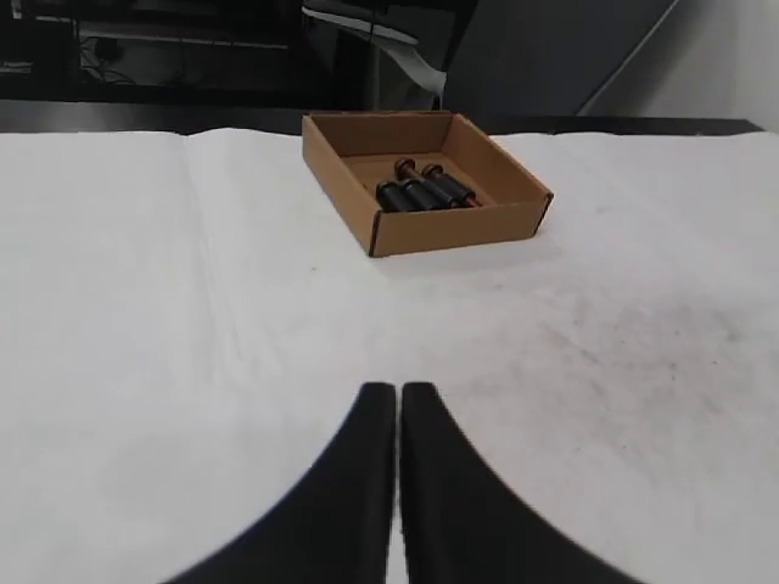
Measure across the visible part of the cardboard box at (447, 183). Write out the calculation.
Actual size ≈ 17.2 cm
Opposite edges: (321, 185), (539, 182)
Apparent size = √((539 − 321)² + (185 − 182)²) = 218 px
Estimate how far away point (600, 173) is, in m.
0.616
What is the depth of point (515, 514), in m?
0.073
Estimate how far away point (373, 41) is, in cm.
126.4
